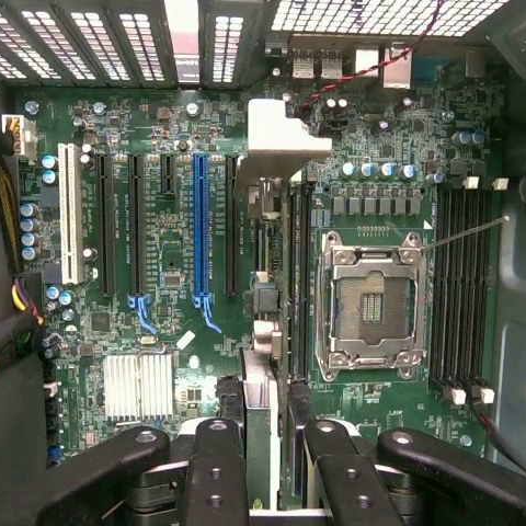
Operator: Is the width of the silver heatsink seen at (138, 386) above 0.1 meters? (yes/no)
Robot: no
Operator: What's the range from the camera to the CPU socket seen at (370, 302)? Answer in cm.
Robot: 29.0 centimeters
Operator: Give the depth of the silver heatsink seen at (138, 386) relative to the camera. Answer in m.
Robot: 0.281 meters
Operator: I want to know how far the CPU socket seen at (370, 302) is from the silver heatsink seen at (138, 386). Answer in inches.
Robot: 6.4 inches
